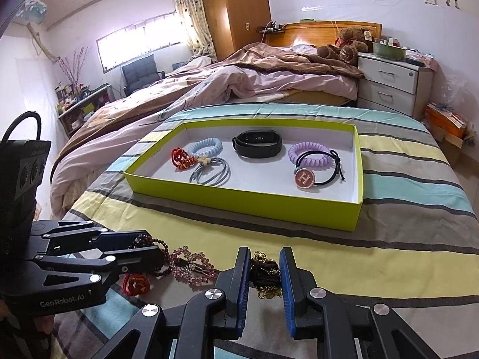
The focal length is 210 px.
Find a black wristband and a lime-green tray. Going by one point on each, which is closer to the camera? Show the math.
Black wristband: pixel (252, 139), depth ≈ 28.7 cm
Lime-green tray: pixel (338, 215), depth ≈ 15.8 cm
Comparison: 15.8 < 28.7
Closer: lime-green tray
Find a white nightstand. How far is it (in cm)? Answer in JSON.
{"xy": [393, 85], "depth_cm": 86.5}
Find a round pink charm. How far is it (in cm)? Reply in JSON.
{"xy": [304, 178], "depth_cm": 20.6}
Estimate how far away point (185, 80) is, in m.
1.20
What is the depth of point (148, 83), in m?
1.97
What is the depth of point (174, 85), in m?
1.19
